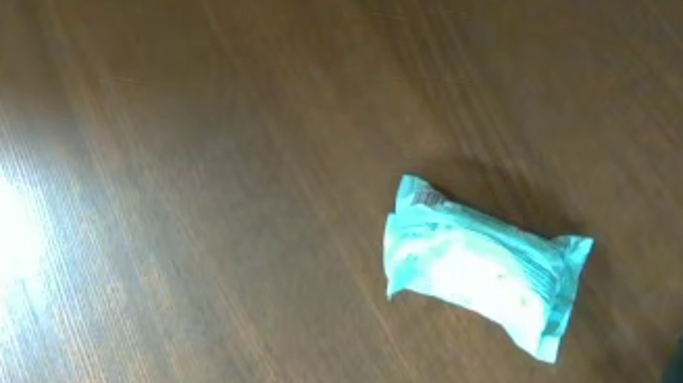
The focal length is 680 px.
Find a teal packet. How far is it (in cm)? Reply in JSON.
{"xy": [467, 261], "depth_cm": 39.0}
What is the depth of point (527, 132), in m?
0.451
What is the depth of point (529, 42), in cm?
47.3
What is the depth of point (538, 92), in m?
0.460
